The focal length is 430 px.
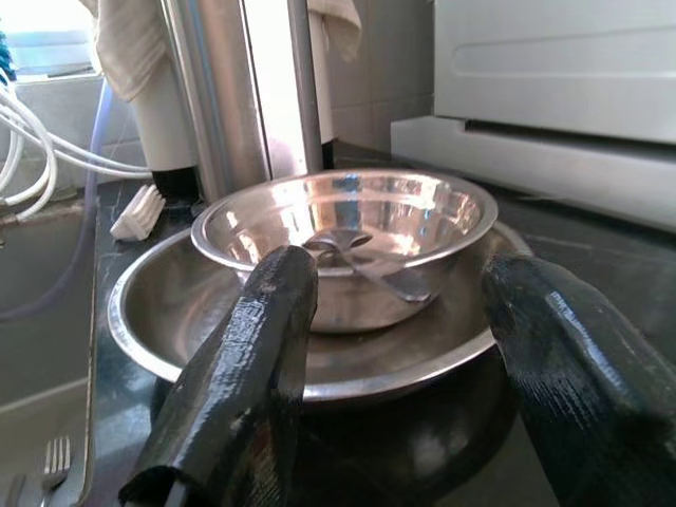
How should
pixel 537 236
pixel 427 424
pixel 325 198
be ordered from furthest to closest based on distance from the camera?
1. pixel 537 236
2. pixel 325 198
3. pixel 427 424

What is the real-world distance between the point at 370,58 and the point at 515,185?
359mm

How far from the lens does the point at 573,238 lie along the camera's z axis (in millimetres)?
297

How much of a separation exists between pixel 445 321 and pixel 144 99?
356 millimetres

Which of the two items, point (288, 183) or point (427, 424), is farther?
point (288, 183)

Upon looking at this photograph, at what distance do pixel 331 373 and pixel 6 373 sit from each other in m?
0.511

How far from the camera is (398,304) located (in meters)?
0.189

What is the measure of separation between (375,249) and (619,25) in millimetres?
283

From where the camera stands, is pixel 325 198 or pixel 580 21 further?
pixel 580 21

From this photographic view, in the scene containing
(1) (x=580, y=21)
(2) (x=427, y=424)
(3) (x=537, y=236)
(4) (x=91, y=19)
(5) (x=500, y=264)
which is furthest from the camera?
(4) (x=91, y=19)

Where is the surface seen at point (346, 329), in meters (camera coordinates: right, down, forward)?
(0.004, 0.039, 0.195)

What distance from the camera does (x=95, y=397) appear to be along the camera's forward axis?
0.183 meters

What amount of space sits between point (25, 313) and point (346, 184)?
1.442ft

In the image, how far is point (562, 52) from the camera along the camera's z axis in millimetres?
380

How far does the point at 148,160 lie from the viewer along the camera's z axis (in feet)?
1.431

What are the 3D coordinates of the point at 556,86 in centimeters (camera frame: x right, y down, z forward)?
(20.3, -14.6, 39.2)

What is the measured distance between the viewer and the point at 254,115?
34.0 cm

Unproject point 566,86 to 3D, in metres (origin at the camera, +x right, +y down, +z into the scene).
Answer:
(0.208, -0.143, 0.383)

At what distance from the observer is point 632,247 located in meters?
0.279

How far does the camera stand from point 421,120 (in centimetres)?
56.6

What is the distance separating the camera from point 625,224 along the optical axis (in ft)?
1.017

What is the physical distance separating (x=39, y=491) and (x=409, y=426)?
1.467 feet

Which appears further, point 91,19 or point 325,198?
point 91,19
